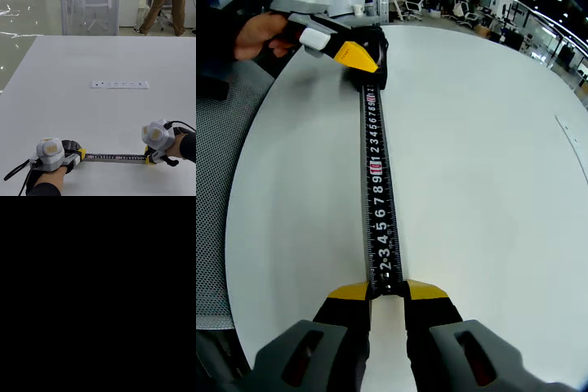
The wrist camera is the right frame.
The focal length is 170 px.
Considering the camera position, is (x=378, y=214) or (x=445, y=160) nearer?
(x=378, y=214)

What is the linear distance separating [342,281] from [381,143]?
12.4cm

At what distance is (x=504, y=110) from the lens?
0.200 meters

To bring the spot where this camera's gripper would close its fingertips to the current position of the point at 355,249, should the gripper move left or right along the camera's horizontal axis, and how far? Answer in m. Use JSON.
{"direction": "left", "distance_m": 0.027}

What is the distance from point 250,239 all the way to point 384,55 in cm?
25.6

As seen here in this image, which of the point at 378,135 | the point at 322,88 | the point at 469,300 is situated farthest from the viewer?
the point at 322,88

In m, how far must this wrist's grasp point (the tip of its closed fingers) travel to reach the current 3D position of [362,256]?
0.028

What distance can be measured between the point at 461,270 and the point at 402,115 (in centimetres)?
16.9

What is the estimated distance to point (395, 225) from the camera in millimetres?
128

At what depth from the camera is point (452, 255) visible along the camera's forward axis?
0.132 meters

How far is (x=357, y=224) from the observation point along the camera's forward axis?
140 mm

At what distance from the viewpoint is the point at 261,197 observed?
14.7 cm

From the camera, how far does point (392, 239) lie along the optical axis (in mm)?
124

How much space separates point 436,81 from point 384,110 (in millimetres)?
108

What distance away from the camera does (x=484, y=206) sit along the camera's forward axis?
14.7 cm

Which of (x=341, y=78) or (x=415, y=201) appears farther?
(x=341, y=78)

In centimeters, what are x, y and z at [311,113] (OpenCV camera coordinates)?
(-10.1, -10.6, 18.7)

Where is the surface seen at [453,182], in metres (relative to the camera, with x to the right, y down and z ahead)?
(0.058, -0.013, 0.155)

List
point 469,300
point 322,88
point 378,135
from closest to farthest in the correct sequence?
point 469,300 → point 378,135 → point 322,88

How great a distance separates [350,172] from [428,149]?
7.9cm

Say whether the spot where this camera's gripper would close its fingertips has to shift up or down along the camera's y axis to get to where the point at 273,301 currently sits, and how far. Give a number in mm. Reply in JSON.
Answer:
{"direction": "down", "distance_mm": 33}

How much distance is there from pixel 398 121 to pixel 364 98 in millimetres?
49

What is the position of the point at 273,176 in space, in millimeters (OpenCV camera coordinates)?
(-128, -22, 155)

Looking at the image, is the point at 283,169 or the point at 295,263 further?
the point at 283,169

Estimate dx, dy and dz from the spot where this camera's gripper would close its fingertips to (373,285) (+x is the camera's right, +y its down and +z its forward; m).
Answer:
(-0.010, -0.004, -0.016)

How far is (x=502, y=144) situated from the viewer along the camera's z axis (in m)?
0.174

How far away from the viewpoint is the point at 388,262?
11.6 cm
